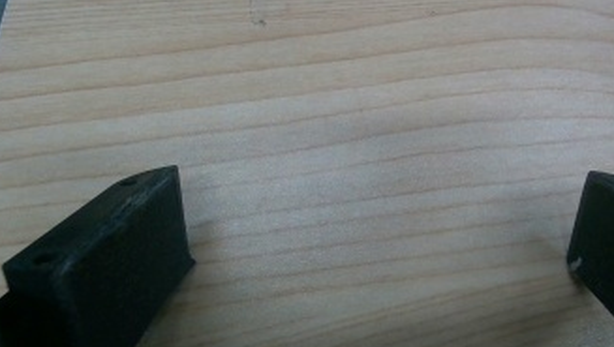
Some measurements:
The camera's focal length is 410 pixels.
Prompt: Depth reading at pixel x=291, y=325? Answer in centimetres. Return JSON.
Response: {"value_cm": 9.1}

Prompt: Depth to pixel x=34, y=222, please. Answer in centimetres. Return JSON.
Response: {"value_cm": 10.6}

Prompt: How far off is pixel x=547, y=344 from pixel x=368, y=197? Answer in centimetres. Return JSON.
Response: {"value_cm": 5.2}

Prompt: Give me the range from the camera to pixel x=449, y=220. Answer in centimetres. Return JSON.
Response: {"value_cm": 9.9}

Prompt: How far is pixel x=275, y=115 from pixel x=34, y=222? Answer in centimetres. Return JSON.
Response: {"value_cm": 6.5}

